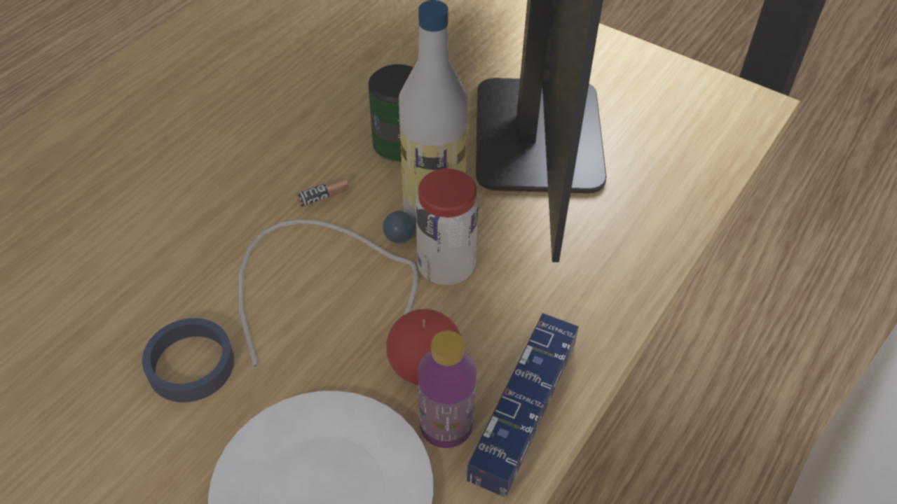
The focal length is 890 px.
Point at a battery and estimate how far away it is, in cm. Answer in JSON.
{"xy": [322, 191], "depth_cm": 111.5}
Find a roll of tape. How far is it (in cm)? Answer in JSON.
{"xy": [176, 335], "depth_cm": 97.8}
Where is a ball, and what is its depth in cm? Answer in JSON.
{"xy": [399, 227], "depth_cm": 105.3}
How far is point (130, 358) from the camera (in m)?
0.971
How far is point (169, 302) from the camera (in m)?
1.021
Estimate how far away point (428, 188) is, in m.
0.958
